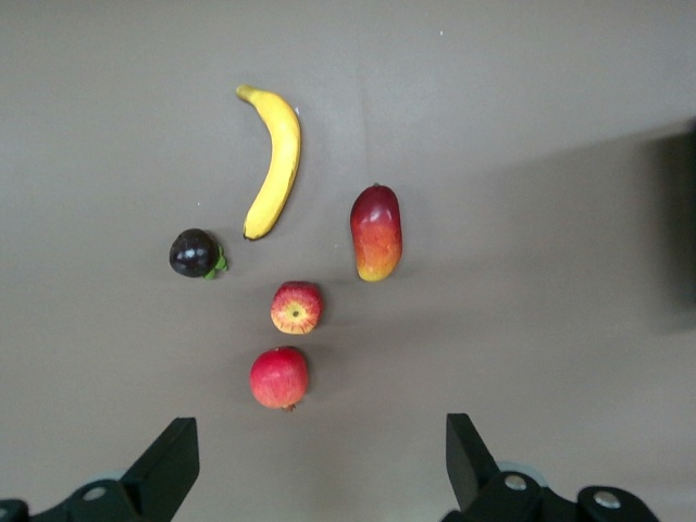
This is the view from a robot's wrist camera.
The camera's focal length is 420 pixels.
Give the 3D coordinates of the banana relative to the camera origin, in centimeters, with the axis convention x right, y up, z backward.
[-9.3, 12.3, -50.9]
Locate the apple in 3D relative to the camera. Output x, y, z in centimeters, where the axes are x right, y up, z backward.
[-6.8, -5.4, -52.1]
